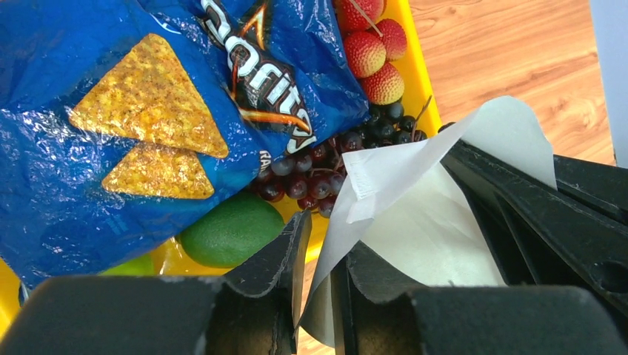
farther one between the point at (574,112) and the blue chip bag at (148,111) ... the point at (574,112)
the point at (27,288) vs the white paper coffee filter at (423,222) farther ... the point at (27,288)
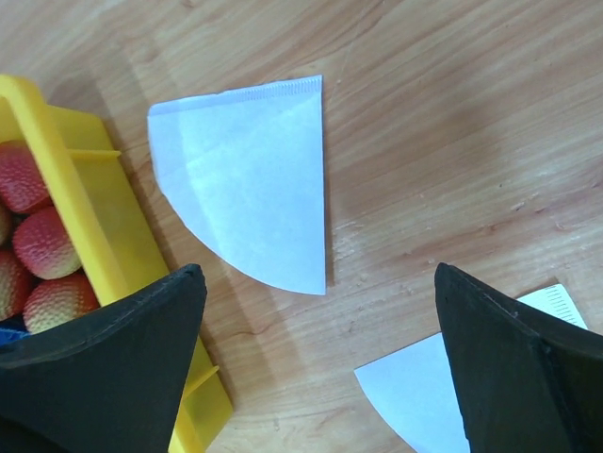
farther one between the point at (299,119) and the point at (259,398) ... the point at (259,398)
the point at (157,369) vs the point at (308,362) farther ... the point at (308,362)
